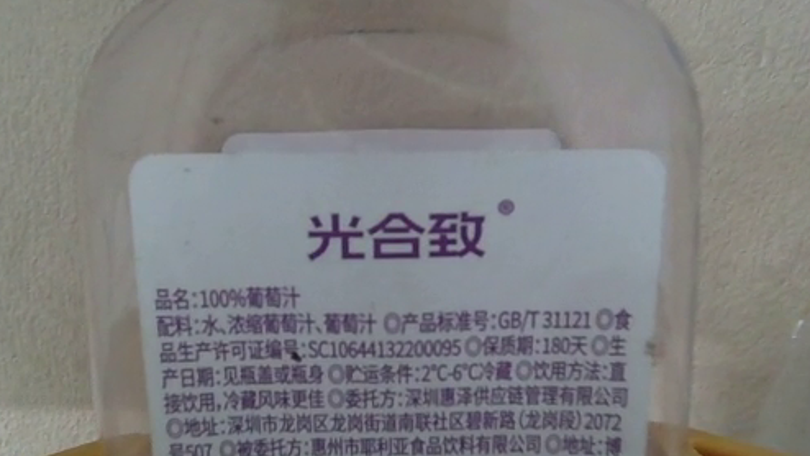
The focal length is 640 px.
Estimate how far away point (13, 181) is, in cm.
10.0
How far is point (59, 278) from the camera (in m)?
0.103
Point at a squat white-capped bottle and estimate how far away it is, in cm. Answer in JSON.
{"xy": [389, 145], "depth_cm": 6.0}
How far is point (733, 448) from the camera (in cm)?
7.9
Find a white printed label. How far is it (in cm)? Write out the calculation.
Pixel: (397, 340)
Opposite edges: (148, 384), (648, 384)
Apparent span = 648 - 148 = 500 px
True span: about 4.9 cm
Distance = focal length * true span / apparent span = 640 * 4.9 / 500 = 6.3 cm
